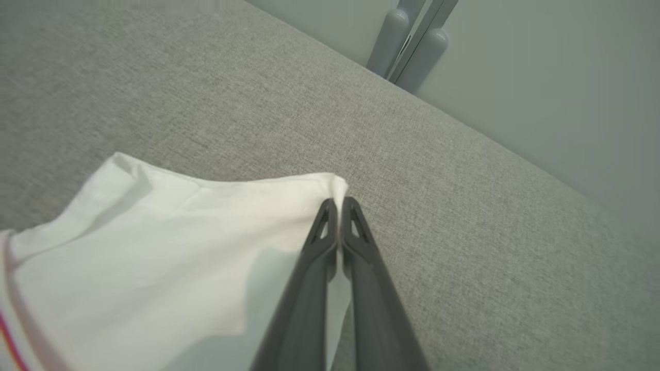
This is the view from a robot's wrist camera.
Okay, the surface at <140, 89> versus the surface at <145, 315>: which one's closer to the camera?
a. the surface at <145, 315> b. the surface at <140, 89>
a. the surface at <145, 315>
Give an estimate of the distance between the surface at <140, 89> and the surface at <96, 281>.
a. 10 centimeters b. 19 centimeters
a. 10 centimeters
Tell me the distance from the viewpoint to the surface at <122, 162>.
a. 12 centimeters b. 16 centimeters c. 24 centimeters
a. 12 centimeters
Camera-to-surface at <474, 199> range?
a. 11 centimeters b. 24 centimeters c. 16 centimeters d. 7 centimeters
c. 16 centimeters
How far is the surface at <294, 140> from me, looking through this camera?
a. 66 centimeters b. 31 centimeters c. 14 centimeters d. 7 centimeters
c. 14 centimeters
Say whether the surface at <96, 281> is located less than 4.5 centimeters from the camera that shot this.
a. Yes b. No
b. No
Can you measure the surface at <294, 140> to the surface at <88, 173>?
a. 21 centimeters b. 10 centimeters
b. 10 centimeters
